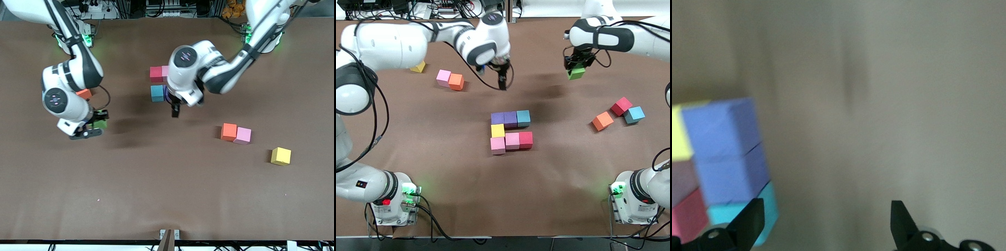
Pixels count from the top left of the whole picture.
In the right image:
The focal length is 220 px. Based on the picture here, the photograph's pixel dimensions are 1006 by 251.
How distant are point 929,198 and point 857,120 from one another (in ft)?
0.512

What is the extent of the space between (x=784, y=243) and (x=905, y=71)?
12.35 inches

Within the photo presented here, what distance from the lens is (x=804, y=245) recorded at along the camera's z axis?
1.101ft

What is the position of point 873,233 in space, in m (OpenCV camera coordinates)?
(0.054, 0.166, 0.325)

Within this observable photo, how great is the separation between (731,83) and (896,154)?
0.794ft

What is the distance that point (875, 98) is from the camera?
282 millimetres

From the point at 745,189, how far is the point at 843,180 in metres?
0.131

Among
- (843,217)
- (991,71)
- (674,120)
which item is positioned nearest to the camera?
(674,120)

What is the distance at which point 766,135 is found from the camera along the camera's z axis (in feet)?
0.989

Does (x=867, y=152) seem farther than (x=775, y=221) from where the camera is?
No

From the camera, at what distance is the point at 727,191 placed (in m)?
0.261

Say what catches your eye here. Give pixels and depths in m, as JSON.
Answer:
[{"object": "yellowish block", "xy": [674, 135], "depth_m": 0.248}]

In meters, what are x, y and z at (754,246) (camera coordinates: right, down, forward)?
(-0.136, 0.194, 0.341)

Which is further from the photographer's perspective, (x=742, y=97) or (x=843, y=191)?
(x=843, y=191)

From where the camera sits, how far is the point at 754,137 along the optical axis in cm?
29.3

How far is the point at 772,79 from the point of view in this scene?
0.284m

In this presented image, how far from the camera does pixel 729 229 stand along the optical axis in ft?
0.373

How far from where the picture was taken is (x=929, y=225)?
31.7cm
